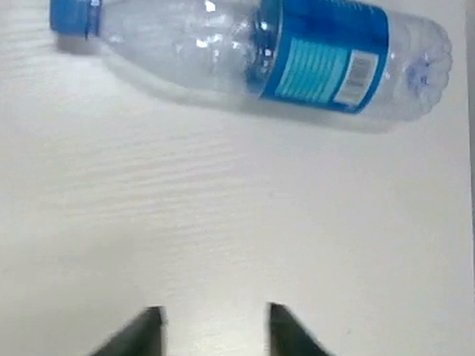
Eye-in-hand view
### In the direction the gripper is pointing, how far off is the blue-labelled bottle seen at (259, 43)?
0.201 meters.

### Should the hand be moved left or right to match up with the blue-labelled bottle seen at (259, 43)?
Right.

